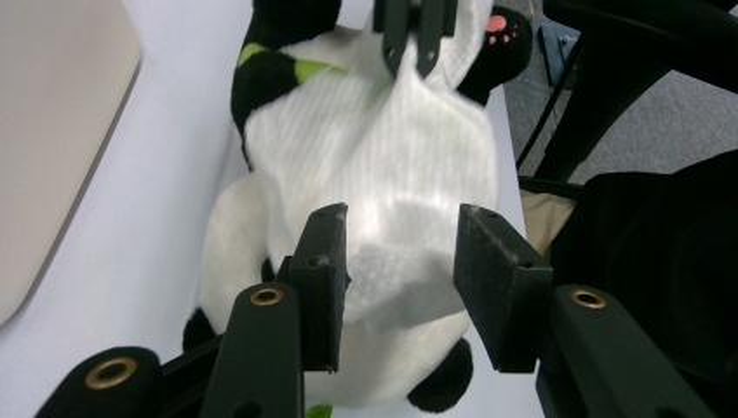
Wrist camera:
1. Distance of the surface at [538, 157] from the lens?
1.174 meters
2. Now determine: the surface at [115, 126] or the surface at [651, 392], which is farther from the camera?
The surface at [115, 126]
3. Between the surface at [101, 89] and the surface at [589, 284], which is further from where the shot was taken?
The surface at [589, 284]
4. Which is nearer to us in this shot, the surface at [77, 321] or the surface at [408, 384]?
The surface at [408, 384]
